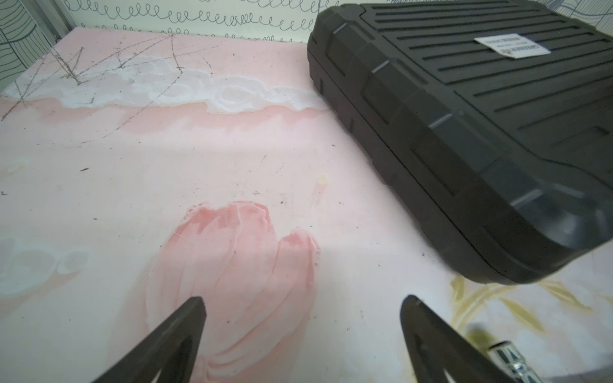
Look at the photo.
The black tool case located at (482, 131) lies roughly 13.8 centimeters from the fingertips.
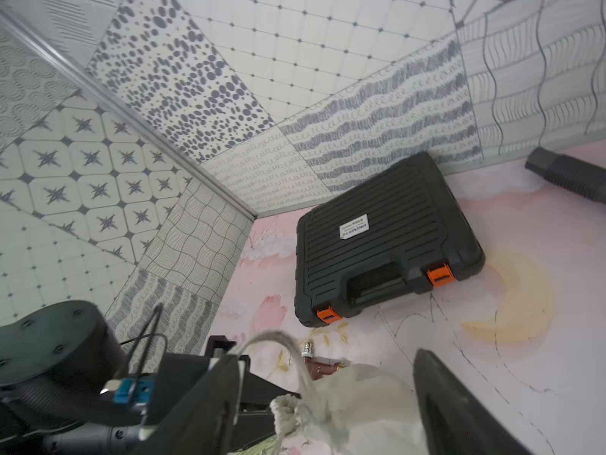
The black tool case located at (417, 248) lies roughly 39.0 centimeters from the fingertips.
